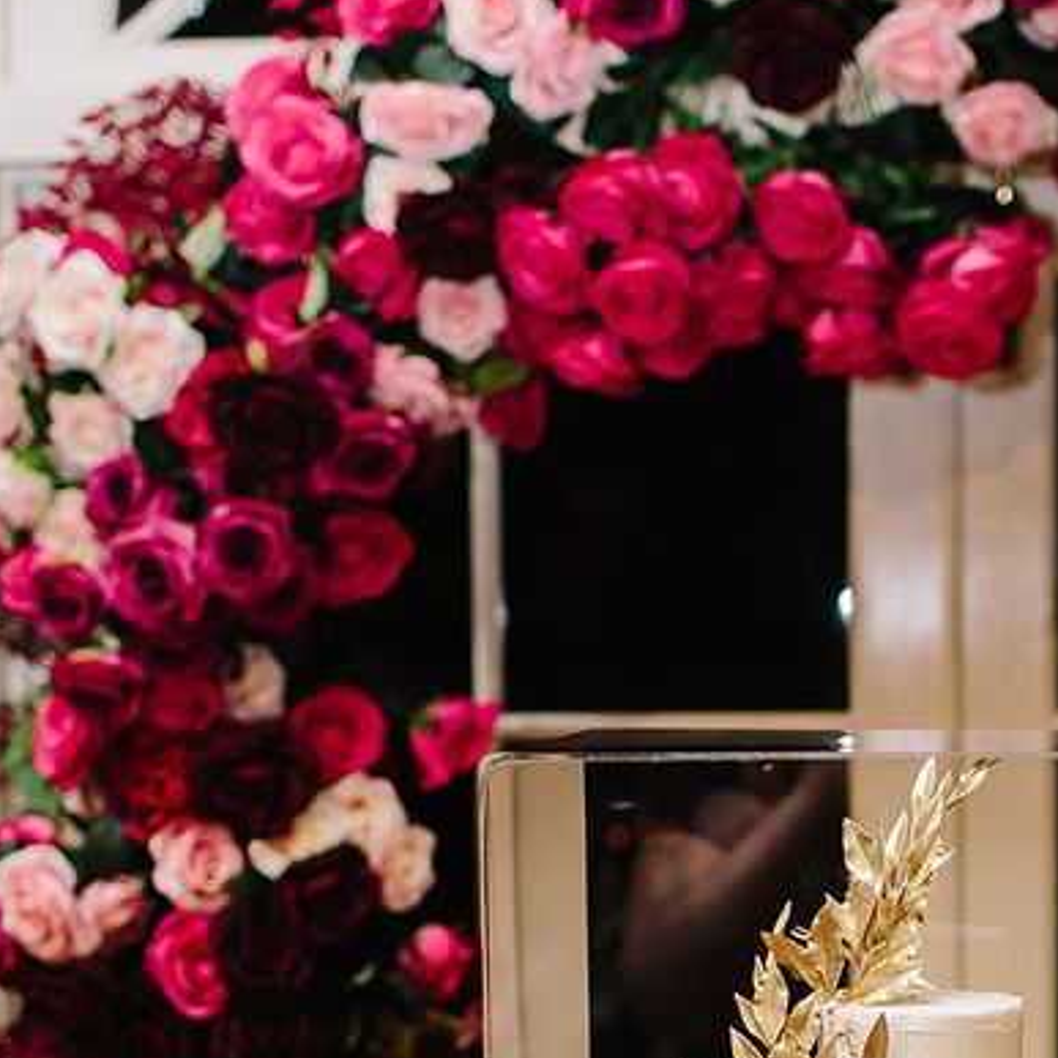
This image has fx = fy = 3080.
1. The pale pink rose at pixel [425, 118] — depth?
2.05 metres
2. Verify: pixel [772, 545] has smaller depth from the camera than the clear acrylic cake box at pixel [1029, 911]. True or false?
false
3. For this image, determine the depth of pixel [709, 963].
1.54 metres
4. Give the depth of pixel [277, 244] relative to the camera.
2.11 metres
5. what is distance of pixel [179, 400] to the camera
2.09 metres
